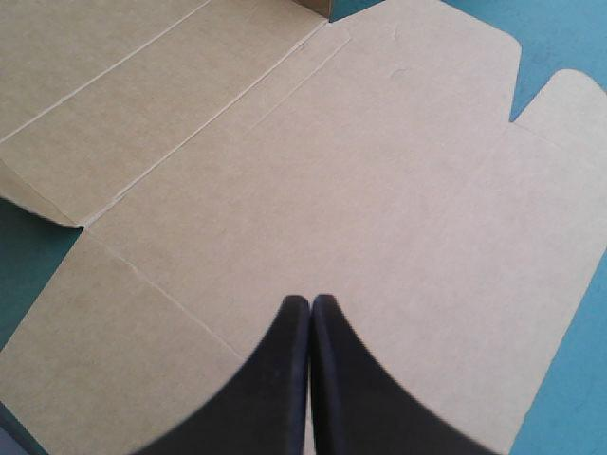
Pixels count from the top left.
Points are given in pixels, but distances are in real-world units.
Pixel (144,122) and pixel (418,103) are 0.218 meters apart.
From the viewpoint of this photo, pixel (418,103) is 0.386 meters away.
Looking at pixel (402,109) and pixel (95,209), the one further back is pixel (402,109).
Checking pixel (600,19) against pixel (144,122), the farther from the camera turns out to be pixel (600,19).
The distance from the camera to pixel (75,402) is 0.258 meters.
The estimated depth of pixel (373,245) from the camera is 0.319 meters.
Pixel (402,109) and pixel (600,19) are 0.243 meters apart.
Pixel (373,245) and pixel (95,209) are 0.189 meters apart.
